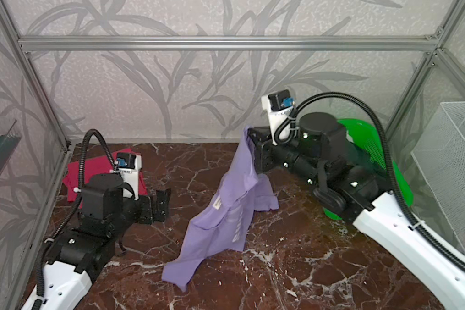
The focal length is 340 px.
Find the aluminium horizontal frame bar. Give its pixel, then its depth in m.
(24, 42), 0.961 m
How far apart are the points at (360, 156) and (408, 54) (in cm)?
33.7
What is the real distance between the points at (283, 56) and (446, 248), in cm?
75.0
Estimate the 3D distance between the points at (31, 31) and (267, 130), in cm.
77.4
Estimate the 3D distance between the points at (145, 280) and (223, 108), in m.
0.63
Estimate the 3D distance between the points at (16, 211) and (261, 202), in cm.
73.4
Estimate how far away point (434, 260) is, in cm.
43.9
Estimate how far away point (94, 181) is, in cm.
56.5
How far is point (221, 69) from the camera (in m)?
1.06
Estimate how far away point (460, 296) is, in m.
0.42
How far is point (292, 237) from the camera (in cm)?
99.7
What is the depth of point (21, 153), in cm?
102.4
